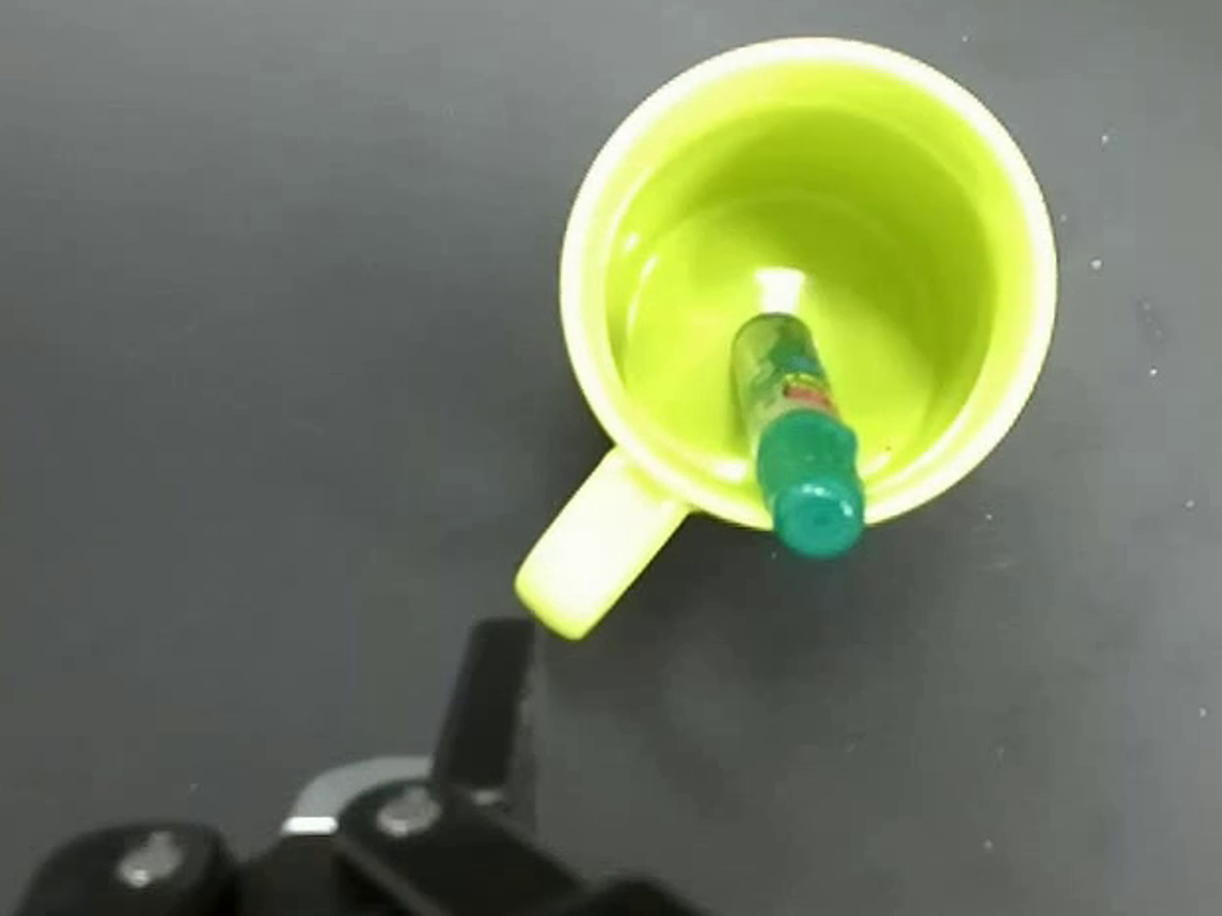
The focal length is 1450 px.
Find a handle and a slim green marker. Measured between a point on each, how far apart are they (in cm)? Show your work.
Handle: at (612, 526), depth ≈ 26.8 cm
Slim green marker: at (796, 433), depth ≈ 23.9 cm
Gap across the image ≈ 3.5 cm
Depth gap = 26.8 − 23.9 = 2.9 cm
Total distance = √(gap across the image² + depth gap²) = √(3.5² + 2.9²) = 4.5 cm
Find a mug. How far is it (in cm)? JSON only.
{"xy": [814, 190], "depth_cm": 33.3}
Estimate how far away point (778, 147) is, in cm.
30.2
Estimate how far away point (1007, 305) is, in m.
0.264
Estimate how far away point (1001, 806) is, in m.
0.348
